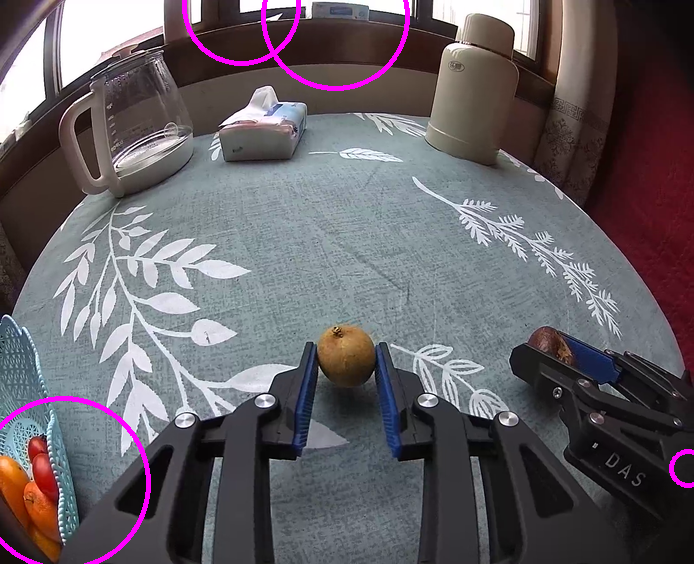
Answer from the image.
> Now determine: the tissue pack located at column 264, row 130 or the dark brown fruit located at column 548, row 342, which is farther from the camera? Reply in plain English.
Out of the tissue pack located at column 264, row 130 and the dark brown fruit located at column 548, row 342, the one further from the camera is the tissue pack.
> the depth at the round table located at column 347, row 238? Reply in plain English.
In camera coordinates, the round table located at column 347, row 238 has a depth of 0.198m.
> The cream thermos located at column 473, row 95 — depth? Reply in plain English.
From the viewpoint of this photo, the cream thermos located at column 473, row 95 is 0.272m away.
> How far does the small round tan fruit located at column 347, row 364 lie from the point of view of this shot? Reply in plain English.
From the viewpoint of this photo, the small round tan fruit located at column 347, row 364 is 0.109m away.
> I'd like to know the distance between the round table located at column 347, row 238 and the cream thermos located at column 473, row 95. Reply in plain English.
The Euclidean distance from the round table located at column 347, row 238 to the cream thermos located at column 473, row 95 measures 0.299m.
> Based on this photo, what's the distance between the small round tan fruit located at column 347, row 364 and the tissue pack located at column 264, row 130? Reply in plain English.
The vector from the small round tan fruit located at column 347, row 364 to the tissue pack located at column 264, row 130 has a length of 0.280m.
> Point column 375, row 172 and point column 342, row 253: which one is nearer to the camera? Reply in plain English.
Between point column 375, row 172 and point column 342, row 253, the one that comes first in depth is point column 342, row 253.
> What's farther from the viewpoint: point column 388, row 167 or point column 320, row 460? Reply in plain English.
Depth comparison of point column 388, row 167 and point column 320, row 460: the farther is point column 388, row 167.
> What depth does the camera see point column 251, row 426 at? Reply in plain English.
Seen from the camera, point column 251, row 426 lies at a depth of 0.068m.
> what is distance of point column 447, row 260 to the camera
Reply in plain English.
Point column 447, row 260 appears at a camera distance of 0.189m.
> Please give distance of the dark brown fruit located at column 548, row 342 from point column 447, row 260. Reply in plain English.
A string stretched from the dark brown fruit located at column 548, row 342 to point column 447, row 260 would measure 0.097m.
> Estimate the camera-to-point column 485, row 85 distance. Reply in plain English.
The distance from the camera to point column 485, row 85 is 0.252m.
